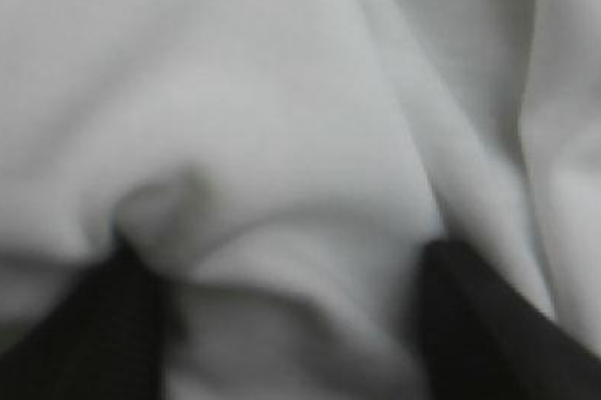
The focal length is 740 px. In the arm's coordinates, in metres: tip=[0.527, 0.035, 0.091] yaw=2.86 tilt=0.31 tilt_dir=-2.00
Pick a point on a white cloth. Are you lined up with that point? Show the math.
White cloth: at (287, 29)
Spot straight below the gripper: (296, 297)
Offset right in the image ~ 0.000 m
Offset up in the image ~ 0.043 m
Image right, in the arm's axes = (cos(yaw), sin(yaw)) = (cos(2.86), sin(2.86)) = (-0.961, 0.278)
Image up, in the arm's axes = (-sin(yaw), cos(yaw)) = (-0.278, -0.961)
Move = offset right * image right + offset up * image up = 0.000 * (-0.961, 0.278) + 0.043 * (-0.278, -0.961) = (-0.012, -0.041) m
New position = tip + move = (0.527, 0.035) + (-0.012, -0.041) = (0.515, -0.006) m
Distance to move = sqrt((-0.012)**2 + (-0.041)**2) = 0.043 m
Lined up (within 0.02 m)? 0.043 >= 0.02, so no
